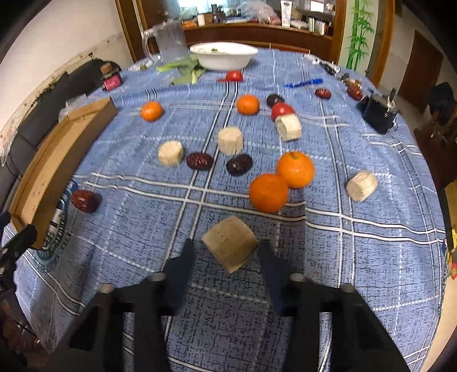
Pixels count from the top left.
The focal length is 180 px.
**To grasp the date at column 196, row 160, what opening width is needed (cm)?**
About 1.8 cm

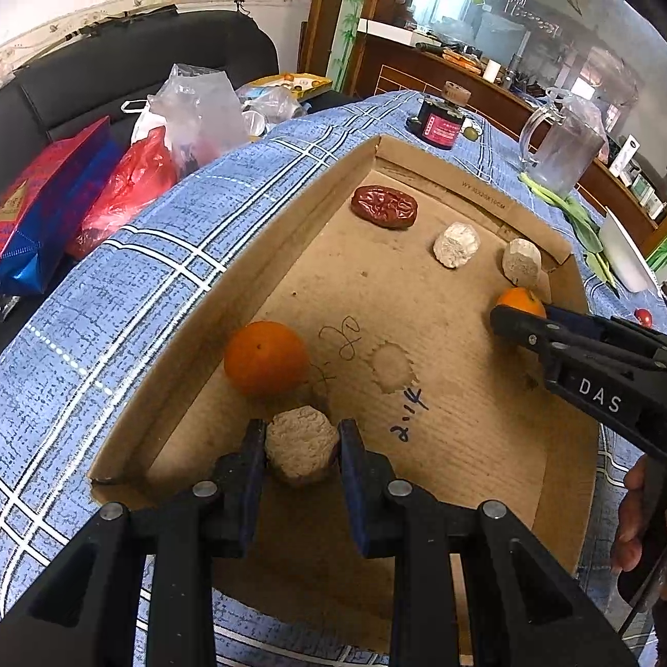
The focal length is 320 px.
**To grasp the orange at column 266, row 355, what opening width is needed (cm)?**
About 3.4 cm

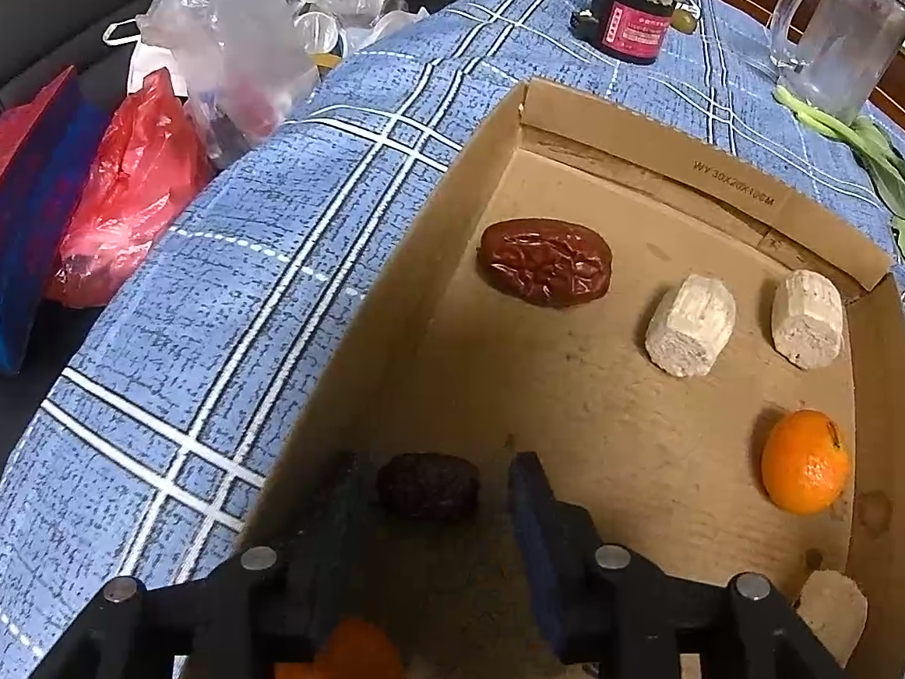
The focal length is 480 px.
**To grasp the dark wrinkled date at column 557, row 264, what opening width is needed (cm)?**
About 2.9 cm

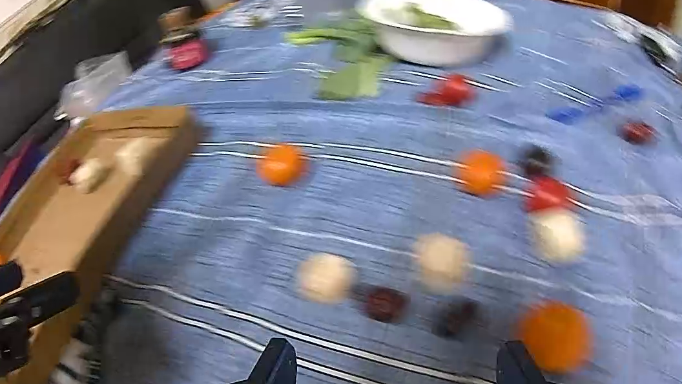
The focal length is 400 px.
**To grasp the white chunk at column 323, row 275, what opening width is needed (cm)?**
About 3.3 cm

